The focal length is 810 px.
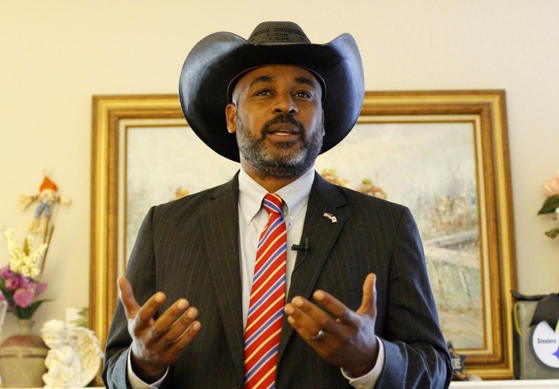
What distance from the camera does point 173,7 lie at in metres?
3.28

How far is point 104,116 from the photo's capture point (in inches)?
124

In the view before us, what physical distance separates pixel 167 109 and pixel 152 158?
20 centimetres

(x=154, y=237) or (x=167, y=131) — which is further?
(x=167, y=131)

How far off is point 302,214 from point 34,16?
1.99 m

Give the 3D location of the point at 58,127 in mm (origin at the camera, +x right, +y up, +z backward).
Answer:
(-873, 265, -3197)

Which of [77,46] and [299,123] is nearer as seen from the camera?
[299,123]

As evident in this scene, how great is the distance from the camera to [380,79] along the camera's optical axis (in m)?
3.22

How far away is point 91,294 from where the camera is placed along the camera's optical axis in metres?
3.04

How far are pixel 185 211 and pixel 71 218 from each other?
146 centimetres

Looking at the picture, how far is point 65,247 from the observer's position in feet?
10.3

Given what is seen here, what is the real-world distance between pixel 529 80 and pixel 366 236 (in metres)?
1.86

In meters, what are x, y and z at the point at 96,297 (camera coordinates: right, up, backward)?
(-0.69, -0.39, -3.04)

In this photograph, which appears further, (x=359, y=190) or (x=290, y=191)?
(x=359, y=190)

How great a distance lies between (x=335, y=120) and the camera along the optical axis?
204 centimetres

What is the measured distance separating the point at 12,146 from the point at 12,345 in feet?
2.59

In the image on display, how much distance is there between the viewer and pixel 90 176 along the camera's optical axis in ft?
10.3

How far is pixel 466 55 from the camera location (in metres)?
3.26

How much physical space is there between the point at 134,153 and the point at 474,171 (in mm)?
1334

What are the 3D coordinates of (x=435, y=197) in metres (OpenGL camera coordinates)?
(0.61, -0.01, -3.16)

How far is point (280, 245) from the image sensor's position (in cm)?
165
